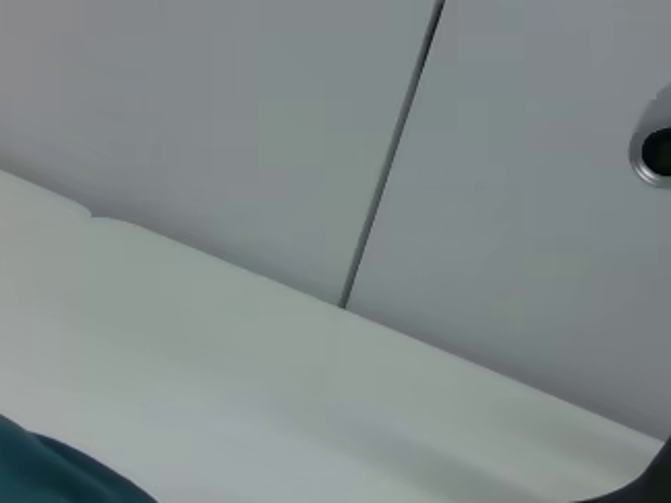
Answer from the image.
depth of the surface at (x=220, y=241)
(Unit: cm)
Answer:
90.2 centimeters
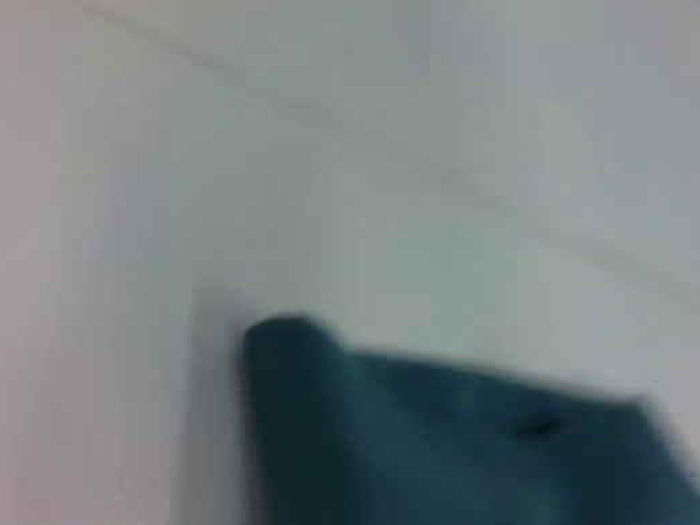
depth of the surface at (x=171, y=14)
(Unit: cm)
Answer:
33.2 centimeters
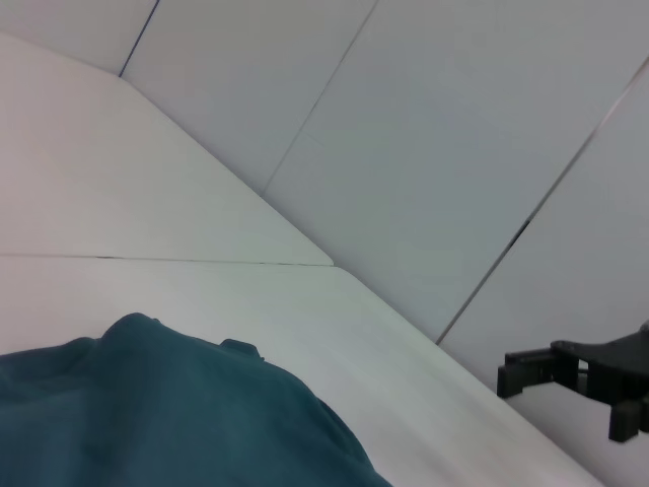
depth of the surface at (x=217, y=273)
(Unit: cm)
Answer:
64.5 centimeters
